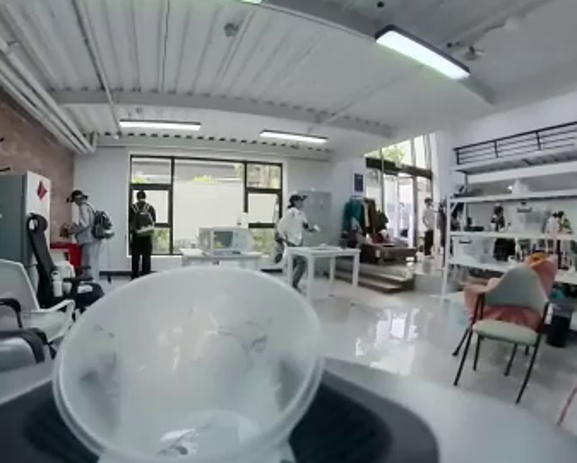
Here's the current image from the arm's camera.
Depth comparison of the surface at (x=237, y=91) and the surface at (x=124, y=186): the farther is the surface at (x=124, y=186).
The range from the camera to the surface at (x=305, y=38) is 7.6 ft.
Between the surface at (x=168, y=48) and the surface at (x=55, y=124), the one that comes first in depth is the surface at (x=168, y=48).
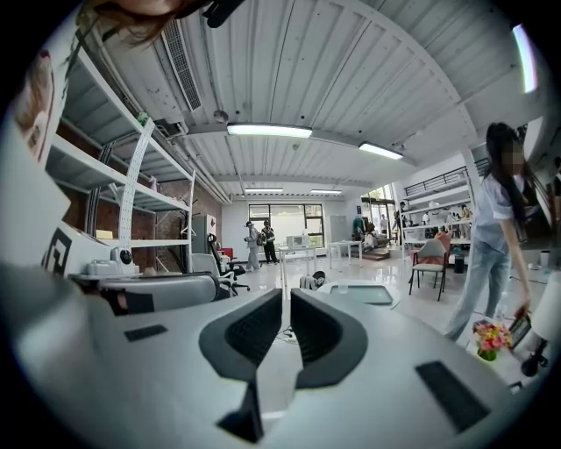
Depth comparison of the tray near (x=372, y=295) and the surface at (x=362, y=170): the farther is the surface at (x=362, y=170).
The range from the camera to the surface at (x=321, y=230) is 16.6 ft.
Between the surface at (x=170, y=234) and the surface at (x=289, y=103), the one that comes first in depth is the surface at (x=289, y=103).
